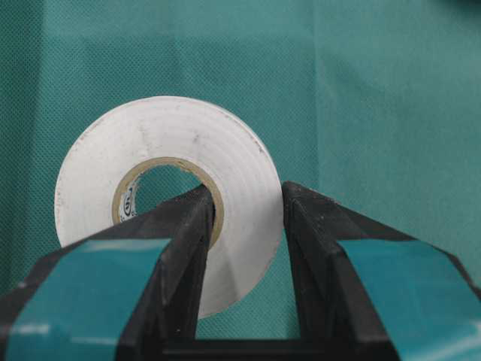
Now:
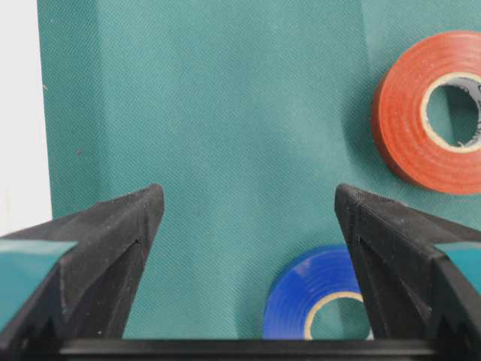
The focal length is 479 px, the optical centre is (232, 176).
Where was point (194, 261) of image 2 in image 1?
out of view
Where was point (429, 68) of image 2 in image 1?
hidden
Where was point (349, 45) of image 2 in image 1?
hidden
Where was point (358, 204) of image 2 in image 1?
on the gripper
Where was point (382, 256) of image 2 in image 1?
on the gripper
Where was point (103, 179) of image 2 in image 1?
out of view
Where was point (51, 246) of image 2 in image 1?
on the gripper
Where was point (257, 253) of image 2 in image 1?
out of view
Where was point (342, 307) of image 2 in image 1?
out of view
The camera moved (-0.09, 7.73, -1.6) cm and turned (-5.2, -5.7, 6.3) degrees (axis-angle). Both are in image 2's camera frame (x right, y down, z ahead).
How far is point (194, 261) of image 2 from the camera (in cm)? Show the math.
Match in image 1: out of view, so can't triangulate
Depth by eye: about 23.4 cm
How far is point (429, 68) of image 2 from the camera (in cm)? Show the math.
Match in image 1: hidden, so can't triangulate
Depth by eye: about 21.4 cm
